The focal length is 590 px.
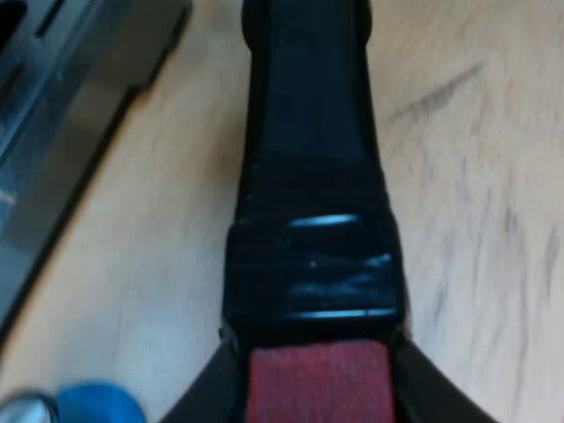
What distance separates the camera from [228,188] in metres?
0.310

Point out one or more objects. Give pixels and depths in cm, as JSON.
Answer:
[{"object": "dark handle", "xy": [308, 181], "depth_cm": 9.4}, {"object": "light wooden tabletop", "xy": [490, 231], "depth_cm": 29.1}]

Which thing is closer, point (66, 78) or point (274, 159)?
point (274, 159)

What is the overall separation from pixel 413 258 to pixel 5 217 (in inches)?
7.19

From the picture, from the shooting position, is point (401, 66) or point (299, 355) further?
point (401, 66)

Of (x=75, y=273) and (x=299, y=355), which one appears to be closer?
(x=299, y=355)

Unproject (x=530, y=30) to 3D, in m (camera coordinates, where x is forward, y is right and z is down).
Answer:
(0.346, 0.143, -0.104)

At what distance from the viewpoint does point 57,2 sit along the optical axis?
0.960 ft

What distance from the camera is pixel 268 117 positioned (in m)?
0.101

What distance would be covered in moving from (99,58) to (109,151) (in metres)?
0.054

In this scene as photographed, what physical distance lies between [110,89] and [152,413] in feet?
0.513

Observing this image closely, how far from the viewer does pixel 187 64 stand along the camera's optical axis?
1.142 feet

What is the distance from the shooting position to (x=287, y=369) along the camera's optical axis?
0.261ft

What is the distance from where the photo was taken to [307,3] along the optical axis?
0.386ft

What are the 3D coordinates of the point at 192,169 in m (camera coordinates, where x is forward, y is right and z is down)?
(0.316, -0.047, -0.022)

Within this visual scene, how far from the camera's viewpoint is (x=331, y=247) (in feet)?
0.288

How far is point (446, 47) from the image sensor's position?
34.4 centimetres
